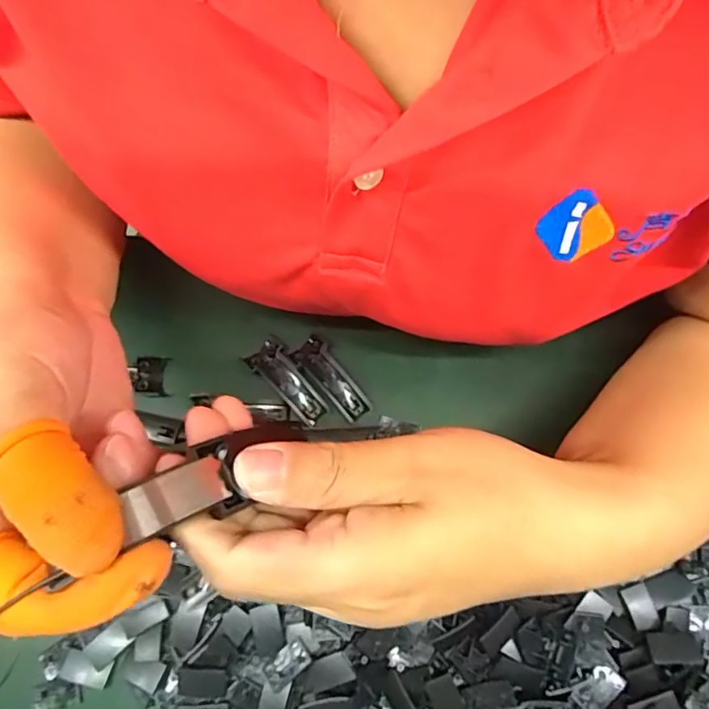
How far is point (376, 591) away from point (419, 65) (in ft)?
0.564

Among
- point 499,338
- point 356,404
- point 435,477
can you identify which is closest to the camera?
point 435,477

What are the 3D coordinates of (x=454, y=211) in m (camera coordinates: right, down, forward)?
(0.038, -0.054, 0.211)

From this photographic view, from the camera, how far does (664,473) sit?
0.193 m

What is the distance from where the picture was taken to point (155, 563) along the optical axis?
0.152 m

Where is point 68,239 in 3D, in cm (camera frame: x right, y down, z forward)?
(-12.5, -5.0, 24.2)

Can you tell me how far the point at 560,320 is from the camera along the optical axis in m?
0.261

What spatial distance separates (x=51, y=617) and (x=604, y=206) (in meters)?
0.215

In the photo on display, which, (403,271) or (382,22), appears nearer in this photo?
(382,22)

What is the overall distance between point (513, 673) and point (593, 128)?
26.7cm

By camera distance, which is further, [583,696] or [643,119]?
[583,696]

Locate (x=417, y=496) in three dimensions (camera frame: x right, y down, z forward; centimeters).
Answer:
(1.9, 4.3, 16.6)

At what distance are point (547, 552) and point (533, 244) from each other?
0.112 meters

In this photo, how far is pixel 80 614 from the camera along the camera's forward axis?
0.489ft

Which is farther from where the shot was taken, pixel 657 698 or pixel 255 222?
pixel 657 698

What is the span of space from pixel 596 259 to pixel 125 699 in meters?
0.323

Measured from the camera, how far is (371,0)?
181mm

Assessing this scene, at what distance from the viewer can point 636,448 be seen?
0.205 m

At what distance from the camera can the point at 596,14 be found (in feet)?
0.474

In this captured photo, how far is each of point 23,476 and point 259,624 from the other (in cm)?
19.8

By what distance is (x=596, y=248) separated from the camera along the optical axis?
0.687 ft

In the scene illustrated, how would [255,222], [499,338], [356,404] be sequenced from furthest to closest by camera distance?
[356,404]
[499,338]
[255,222]

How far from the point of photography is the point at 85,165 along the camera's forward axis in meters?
0.252
